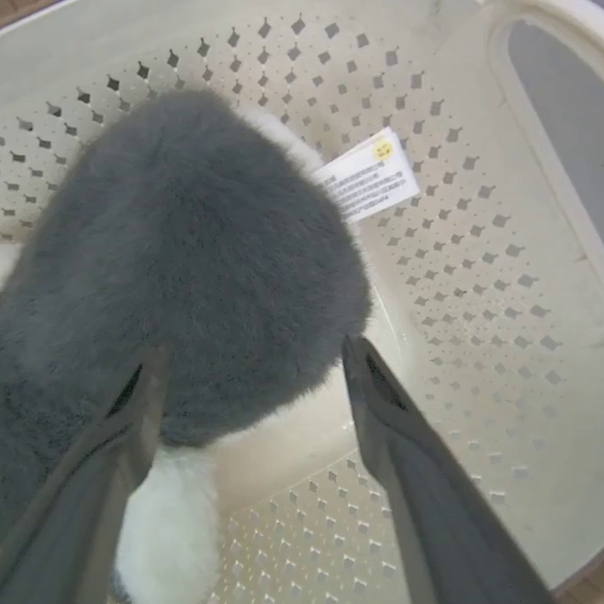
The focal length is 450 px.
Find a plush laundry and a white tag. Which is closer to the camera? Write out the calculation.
Plush laundry: pixel (184, 256), depth ≈ 16.2 cm
White tag: pixel (367, 173), depth ≈ 18.4 cm
Comparison: 16.2 < 18.4
Answer: plush laundry
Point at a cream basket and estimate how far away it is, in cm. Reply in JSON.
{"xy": [587, 304], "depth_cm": 15.6}
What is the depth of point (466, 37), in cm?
15.5
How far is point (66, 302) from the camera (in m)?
0.17
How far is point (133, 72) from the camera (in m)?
0.19
